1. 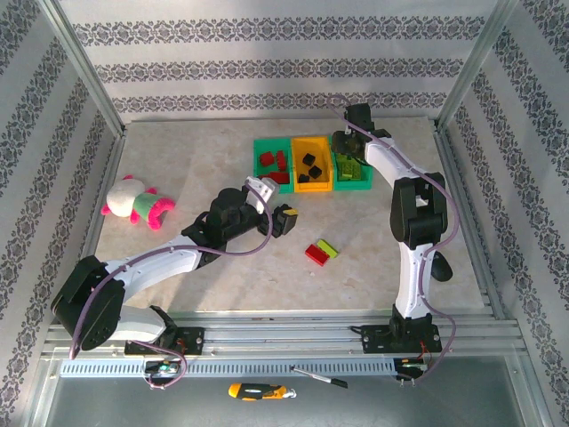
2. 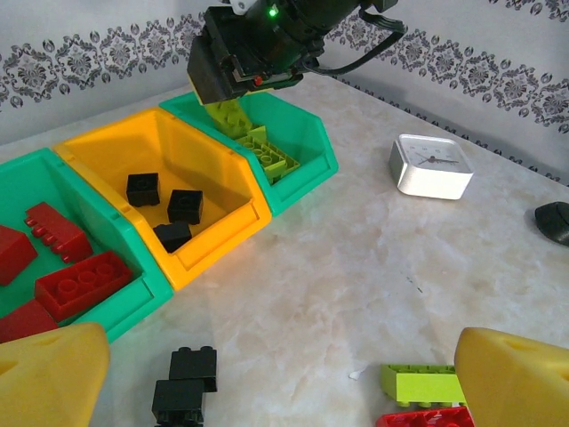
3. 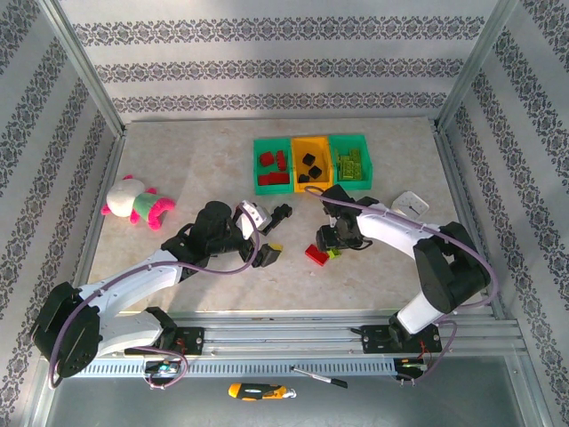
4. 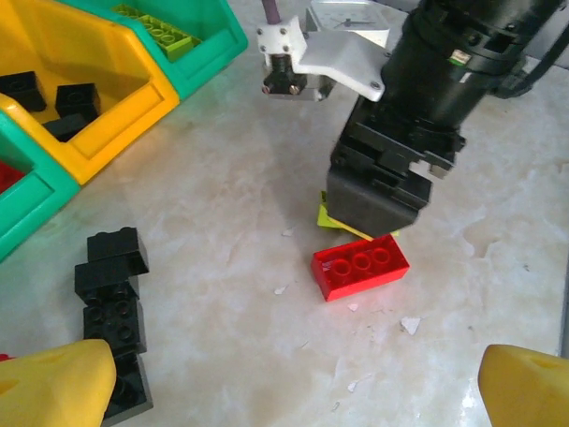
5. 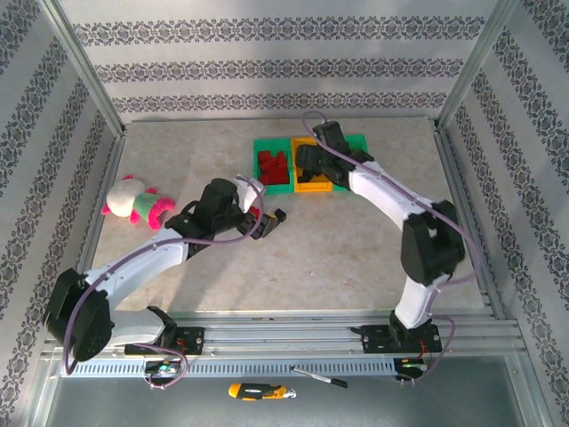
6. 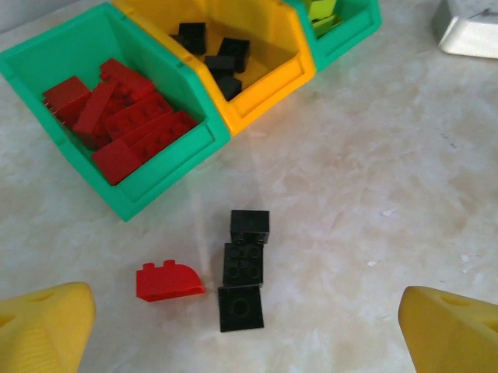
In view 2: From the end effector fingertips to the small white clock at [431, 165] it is 39.9 cm.
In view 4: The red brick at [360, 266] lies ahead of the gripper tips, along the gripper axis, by 15.9 cm.
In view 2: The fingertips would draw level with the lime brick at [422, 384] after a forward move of 10.1 cm.
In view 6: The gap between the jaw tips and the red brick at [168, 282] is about 14.6 cm.
